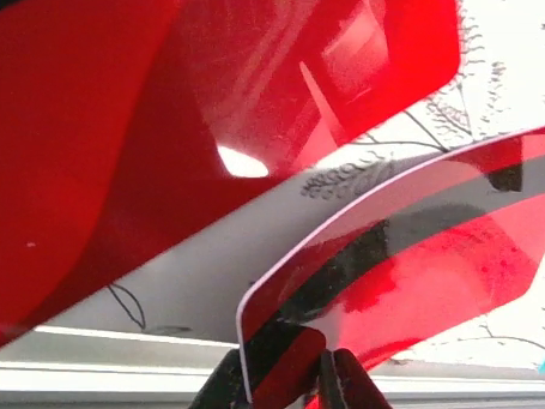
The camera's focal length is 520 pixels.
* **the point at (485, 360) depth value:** 14.8 cm.
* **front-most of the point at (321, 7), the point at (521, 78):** The point at (321, 7).
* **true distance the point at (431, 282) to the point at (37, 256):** 7.7 cm.
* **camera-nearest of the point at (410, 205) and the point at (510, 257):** The point at (410, 205).
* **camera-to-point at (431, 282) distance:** 10.8 cm.
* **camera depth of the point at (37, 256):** 6.3 cm.
